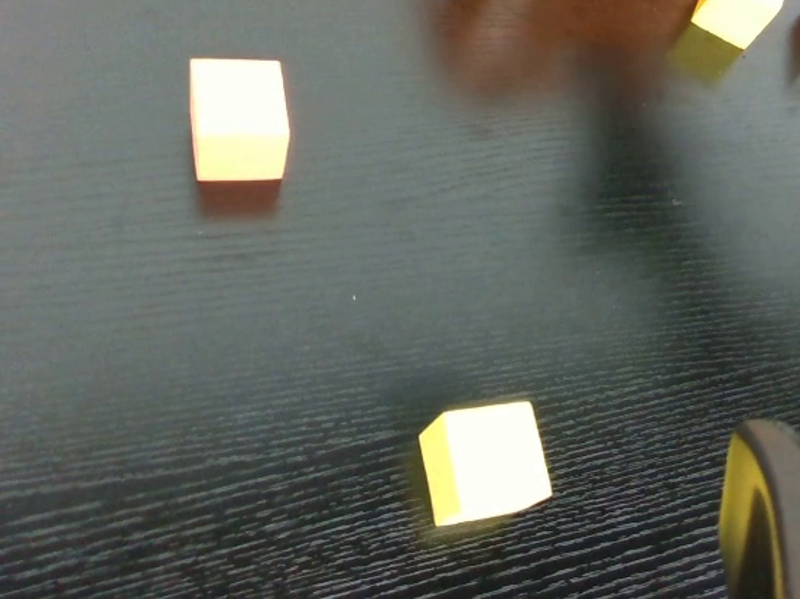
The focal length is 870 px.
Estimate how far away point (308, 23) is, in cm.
43.4
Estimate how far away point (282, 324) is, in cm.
35.9
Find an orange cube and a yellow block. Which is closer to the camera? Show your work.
Orange cube: at (238, 116), depth ≈ 35.4 cm
Yellow block: at (483, 451), depth ≈ 31.7 cm
Compare the depths: 31.7 < 35.4
Answer: yellow block
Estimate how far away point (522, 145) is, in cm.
43.4
